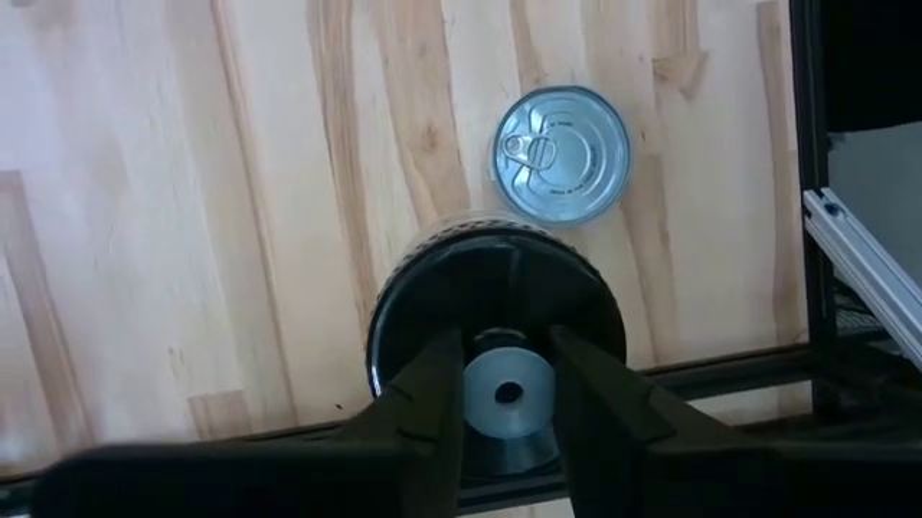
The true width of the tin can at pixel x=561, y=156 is 84 millimeters.
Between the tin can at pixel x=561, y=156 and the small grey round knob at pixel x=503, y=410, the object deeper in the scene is the tin can.
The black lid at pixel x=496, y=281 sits 114 millimeters from the camera.
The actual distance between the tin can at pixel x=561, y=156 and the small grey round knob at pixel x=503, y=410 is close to 217 millimeters.
